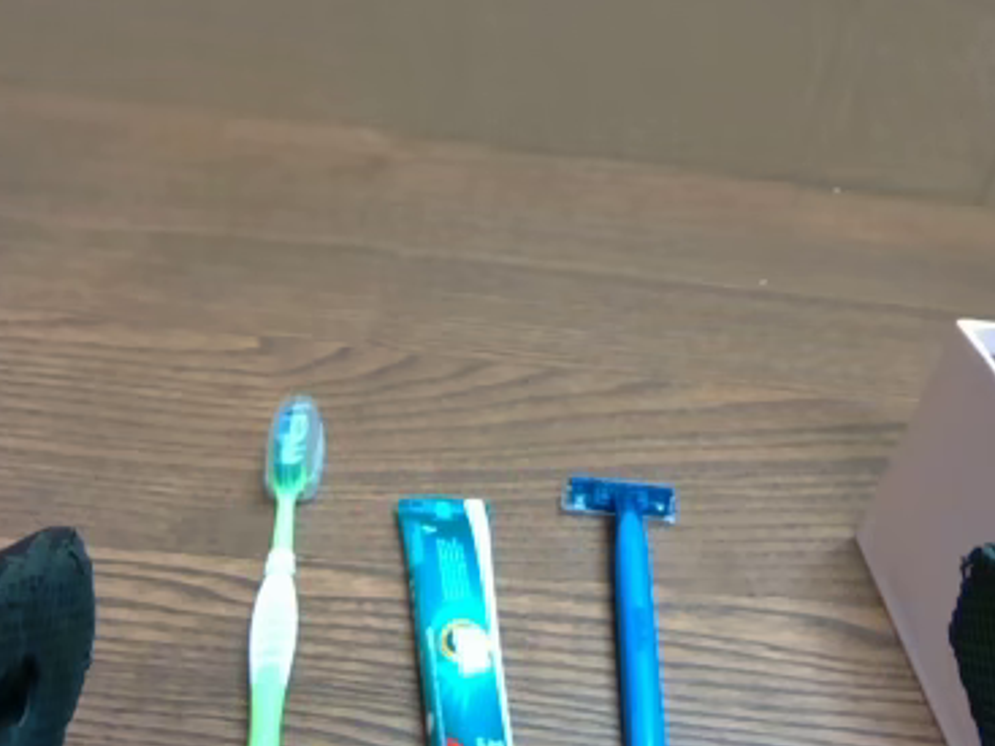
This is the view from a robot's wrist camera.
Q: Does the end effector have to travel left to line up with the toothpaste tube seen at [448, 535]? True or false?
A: true
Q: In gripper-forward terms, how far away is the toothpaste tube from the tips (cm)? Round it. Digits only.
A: 16
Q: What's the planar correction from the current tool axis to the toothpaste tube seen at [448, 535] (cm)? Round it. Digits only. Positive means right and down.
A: [-3, 14]
